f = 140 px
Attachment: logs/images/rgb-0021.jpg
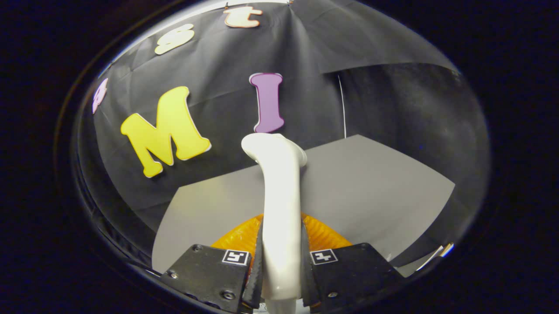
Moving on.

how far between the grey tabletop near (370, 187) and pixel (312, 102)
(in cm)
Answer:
Approx. 51.3 cm
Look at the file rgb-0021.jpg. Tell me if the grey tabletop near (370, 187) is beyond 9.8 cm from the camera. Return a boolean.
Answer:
True
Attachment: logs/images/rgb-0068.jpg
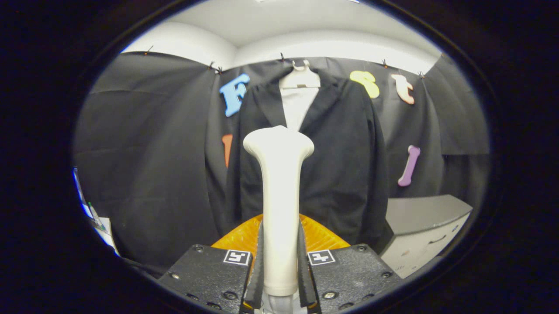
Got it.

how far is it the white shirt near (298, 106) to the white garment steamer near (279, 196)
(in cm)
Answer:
Approx. 31.6 cm
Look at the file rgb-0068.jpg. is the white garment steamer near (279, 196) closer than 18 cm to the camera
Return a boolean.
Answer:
True
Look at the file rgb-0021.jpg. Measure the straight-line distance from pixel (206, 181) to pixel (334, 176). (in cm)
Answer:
Approx. 28.7 cm
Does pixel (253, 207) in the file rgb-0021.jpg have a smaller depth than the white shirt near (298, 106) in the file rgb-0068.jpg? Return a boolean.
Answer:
True
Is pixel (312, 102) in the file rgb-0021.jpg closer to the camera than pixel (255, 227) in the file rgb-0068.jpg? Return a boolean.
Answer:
False
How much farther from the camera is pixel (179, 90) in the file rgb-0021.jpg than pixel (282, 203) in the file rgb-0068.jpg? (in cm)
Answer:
21.7 cm
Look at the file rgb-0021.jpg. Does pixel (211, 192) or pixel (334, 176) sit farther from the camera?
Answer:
Pixel (211, 192)
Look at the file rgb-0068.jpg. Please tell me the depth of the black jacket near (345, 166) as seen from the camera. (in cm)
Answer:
Approx. 30.8 cm
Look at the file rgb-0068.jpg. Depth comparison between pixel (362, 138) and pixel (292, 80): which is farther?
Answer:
Pixel (292, 80)
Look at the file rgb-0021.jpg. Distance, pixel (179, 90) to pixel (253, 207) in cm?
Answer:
Approx. 51.2 cm
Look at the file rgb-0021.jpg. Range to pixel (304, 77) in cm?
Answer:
Approx. 50.3 cm
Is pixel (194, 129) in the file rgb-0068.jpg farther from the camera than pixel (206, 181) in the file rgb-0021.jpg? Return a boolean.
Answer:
True
